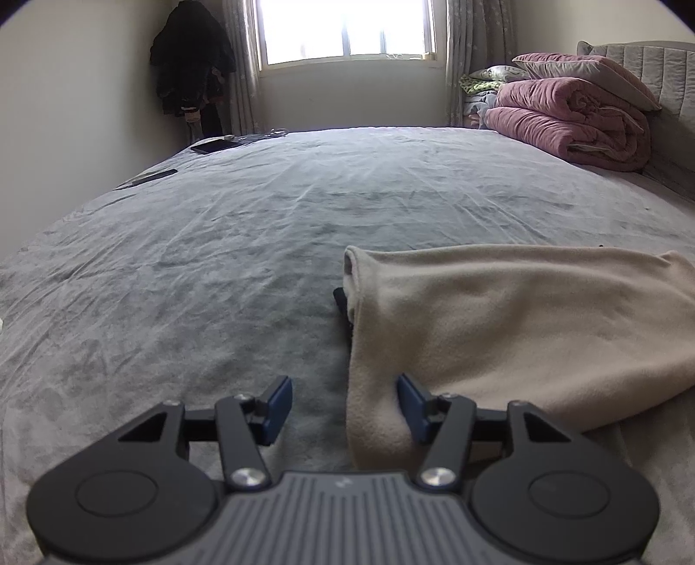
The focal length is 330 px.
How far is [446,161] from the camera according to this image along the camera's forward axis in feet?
2.197

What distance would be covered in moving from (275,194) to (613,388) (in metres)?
0.492

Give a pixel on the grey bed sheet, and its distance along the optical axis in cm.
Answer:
[261,226], 37.7 cm

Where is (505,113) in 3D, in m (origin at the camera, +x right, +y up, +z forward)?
(0.698, 0.826, 1.086)

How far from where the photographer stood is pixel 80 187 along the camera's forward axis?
1.221 meters

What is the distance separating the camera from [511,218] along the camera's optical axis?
36.9 cm

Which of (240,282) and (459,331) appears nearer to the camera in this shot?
(459,331)

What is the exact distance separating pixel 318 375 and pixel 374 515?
0.449 feet

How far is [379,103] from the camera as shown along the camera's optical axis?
2155 mm

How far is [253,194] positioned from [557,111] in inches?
40.46

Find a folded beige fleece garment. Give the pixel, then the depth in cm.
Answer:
(499, 321), 18.5 cm

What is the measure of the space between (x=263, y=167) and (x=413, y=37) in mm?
2358

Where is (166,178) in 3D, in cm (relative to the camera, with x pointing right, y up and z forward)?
(-52.7, 38.1, 81.7)

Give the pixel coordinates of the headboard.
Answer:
[660, 74]

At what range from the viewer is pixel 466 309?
0.637 ft

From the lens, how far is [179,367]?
19.3cm

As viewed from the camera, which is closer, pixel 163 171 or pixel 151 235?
pixel 151 235

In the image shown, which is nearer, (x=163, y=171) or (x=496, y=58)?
(x=163, y=171)

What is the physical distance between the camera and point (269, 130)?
2.276 meters

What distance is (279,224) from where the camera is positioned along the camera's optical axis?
377 millimetres
